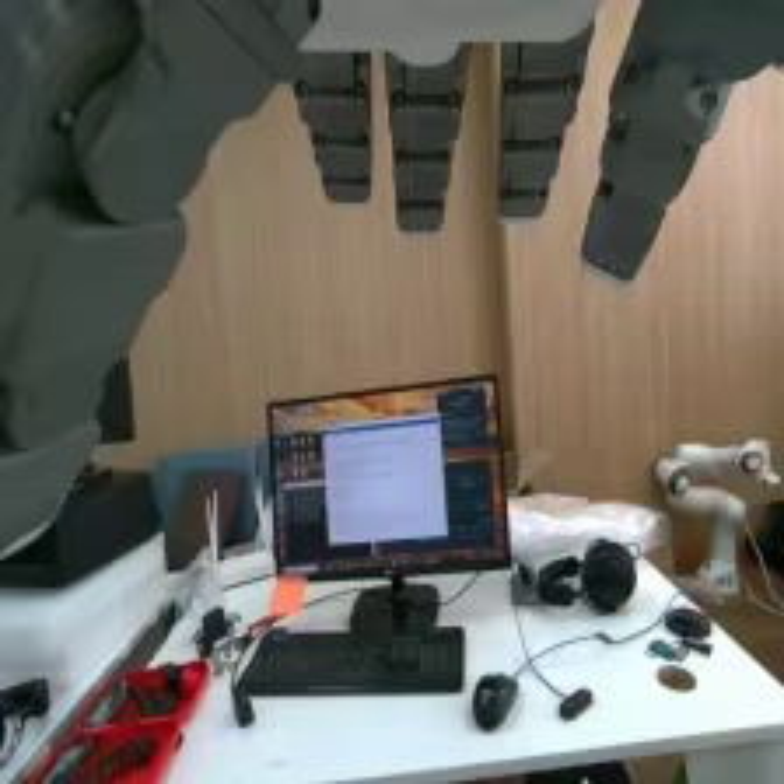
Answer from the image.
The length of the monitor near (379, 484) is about 20.3 in.
